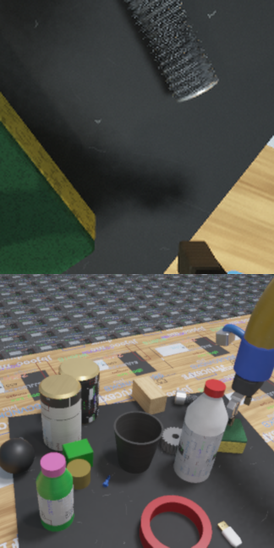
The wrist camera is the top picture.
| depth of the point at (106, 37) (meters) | 0.162 |
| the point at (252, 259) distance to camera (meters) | 0.191 |
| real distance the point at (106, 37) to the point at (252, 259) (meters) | 0.132 |
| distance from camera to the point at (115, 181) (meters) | 0.174 |
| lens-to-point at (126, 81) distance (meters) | 0.166 |
